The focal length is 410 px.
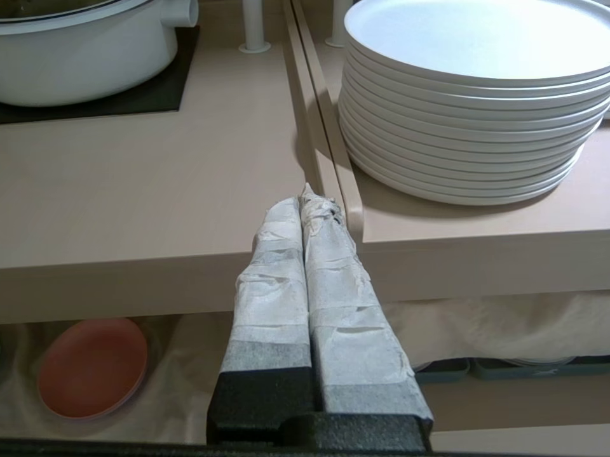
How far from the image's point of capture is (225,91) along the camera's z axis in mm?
554

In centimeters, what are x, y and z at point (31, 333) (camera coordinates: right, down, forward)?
(-52.1, 20.0, 73.2)

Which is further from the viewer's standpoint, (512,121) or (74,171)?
(74,171)

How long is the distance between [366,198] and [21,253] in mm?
314

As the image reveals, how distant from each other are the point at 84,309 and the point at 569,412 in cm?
76.3

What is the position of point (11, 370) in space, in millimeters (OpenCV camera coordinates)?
(-521, 252, 677)

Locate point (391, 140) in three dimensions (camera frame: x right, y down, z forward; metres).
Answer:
(0.072, -0.075, 0.356)

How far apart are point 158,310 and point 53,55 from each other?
352 mm

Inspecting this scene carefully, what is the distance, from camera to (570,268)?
39.9cm

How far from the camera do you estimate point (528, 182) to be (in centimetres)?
36.4

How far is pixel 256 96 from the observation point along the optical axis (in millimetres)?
544

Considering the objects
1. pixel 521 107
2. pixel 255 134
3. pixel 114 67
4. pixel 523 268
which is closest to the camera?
pixel 521 107

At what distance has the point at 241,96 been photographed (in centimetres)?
54.1

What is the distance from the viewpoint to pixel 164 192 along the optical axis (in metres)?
0.399

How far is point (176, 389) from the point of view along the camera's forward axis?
66.2cm

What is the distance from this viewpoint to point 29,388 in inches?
25.72

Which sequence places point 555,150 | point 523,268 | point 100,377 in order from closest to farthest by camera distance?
point 555,150
point 523,268
point 100,377

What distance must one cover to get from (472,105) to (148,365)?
626 millimetres

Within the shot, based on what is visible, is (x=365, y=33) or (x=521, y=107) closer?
(x=521, y=107)

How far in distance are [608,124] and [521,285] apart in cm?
21.6

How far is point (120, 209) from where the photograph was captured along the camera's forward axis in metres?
0.381

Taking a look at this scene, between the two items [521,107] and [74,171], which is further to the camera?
[74,171]

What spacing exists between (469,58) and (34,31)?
18.35 inches
